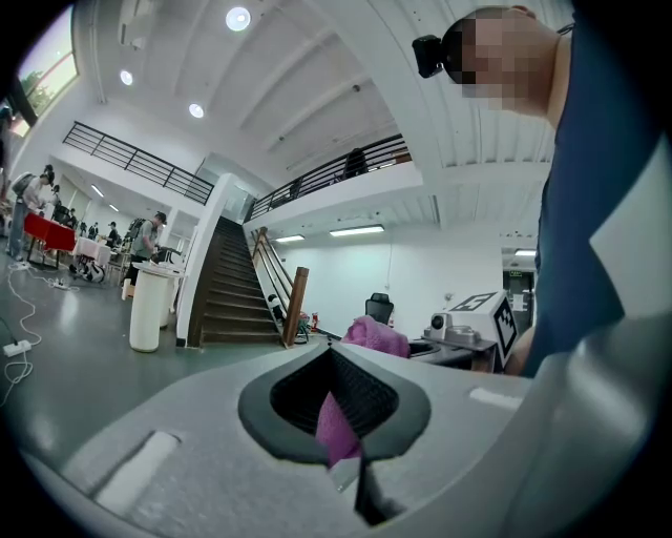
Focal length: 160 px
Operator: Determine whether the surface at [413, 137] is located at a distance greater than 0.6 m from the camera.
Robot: Yes
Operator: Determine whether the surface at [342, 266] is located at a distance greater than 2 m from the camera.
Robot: Yes
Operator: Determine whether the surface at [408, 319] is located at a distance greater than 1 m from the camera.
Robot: Yes
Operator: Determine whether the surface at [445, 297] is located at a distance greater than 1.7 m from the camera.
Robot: Yes
